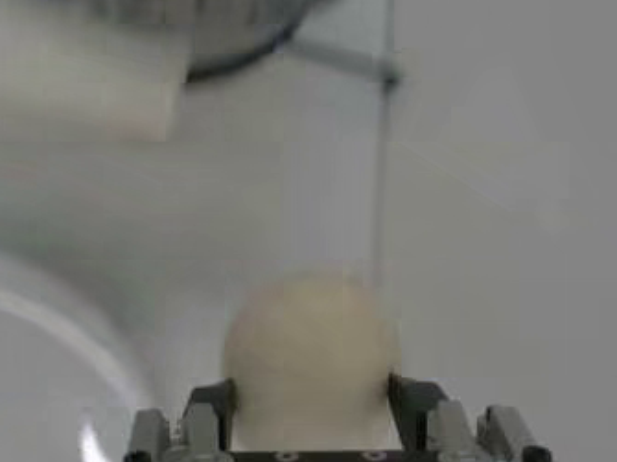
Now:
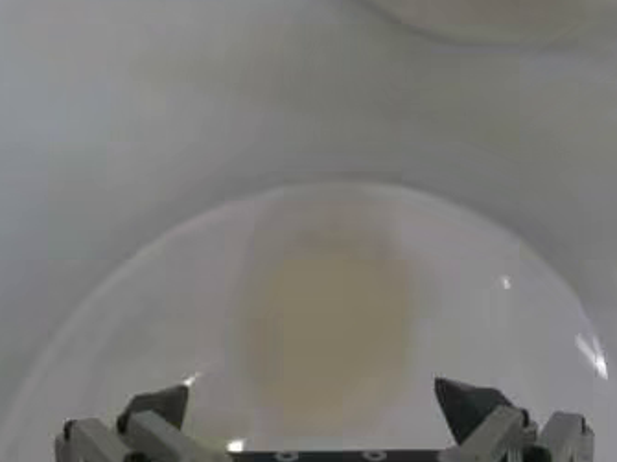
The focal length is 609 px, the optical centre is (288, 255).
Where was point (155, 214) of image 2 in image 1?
out of view
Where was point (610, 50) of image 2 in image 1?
[171, 153]
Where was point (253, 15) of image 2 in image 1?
out of view
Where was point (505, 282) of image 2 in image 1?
[50, 316]
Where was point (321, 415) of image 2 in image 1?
out of view
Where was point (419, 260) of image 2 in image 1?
out of view
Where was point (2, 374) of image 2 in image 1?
out of view
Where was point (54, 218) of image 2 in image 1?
out of view
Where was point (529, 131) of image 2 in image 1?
[97, 207]
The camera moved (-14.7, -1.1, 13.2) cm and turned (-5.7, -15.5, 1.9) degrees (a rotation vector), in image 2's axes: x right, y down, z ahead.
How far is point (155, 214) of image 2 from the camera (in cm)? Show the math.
Same point in image 1: out of view, so can't triangulate
Depth by eye ≈ 27.1 cm
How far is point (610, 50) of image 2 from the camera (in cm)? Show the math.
Same point in image 1: (171, 153)
Lens distortion: small
Without the rotation = (171, 153) rotated by (5.7, 15.5, -1.9) degrees = (332, 92)
Disparity in x = 332 − 610 = -278 px
Pixels from centre = 332 − 288 = 44 px
Depth = (focal length × move right − pixels from centre × move ahead) / disparity = (609 × (-14.7) − 44 × 13.2) / (-278) = (-8952.3 − 580.8) / (-278) = -9533.1 / (-278) = 34.3 cm
